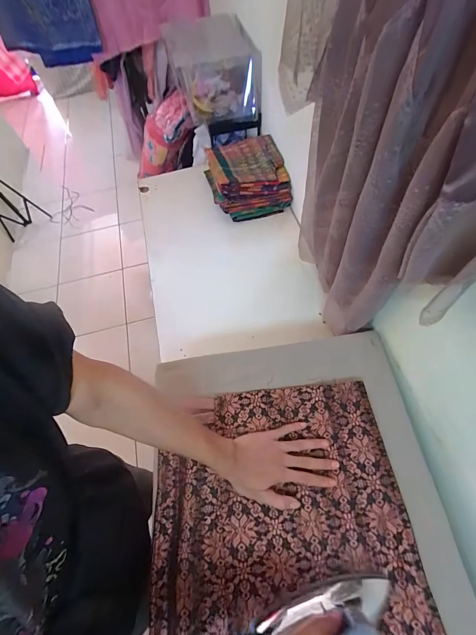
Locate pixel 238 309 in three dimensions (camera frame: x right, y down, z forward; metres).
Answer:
(0.001, -0.026, 1.033)

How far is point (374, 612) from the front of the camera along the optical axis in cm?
42.8

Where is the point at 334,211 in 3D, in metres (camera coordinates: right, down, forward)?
(0.196, -0.214, 0.606)

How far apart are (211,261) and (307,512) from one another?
82.2 cm

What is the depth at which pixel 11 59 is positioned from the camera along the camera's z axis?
5.405 ft

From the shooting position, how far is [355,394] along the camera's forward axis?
22.53 inches

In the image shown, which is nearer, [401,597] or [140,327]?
[401,597]

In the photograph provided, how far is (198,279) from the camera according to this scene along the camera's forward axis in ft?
3.563

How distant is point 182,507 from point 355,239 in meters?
0.553

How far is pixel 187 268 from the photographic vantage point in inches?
43.35

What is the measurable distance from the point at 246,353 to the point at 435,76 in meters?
0.507

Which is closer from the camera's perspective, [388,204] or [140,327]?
[388,204]

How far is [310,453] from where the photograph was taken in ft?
1.753

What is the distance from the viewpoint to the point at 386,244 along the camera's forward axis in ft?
1.472

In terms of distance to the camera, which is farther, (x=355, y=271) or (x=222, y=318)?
(x=222, y=318)

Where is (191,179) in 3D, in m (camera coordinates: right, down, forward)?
(-0.191, -0.562, 1.221)

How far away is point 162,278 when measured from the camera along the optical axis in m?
1.096

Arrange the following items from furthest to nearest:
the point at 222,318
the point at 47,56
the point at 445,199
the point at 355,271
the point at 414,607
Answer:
the point at 47,56 → the point at 222,318 → the point at 355,271 → the point at 414,607 → the point at 445,199

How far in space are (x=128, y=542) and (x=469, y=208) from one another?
2.032ft

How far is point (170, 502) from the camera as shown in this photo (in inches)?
20.21

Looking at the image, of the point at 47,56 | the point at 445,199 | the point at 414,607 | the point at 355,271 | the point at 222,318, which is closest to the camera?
the point at 445,199

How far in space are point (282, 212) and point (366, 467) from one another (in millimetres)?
821

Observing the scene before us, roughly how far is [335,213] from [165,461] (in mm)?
579
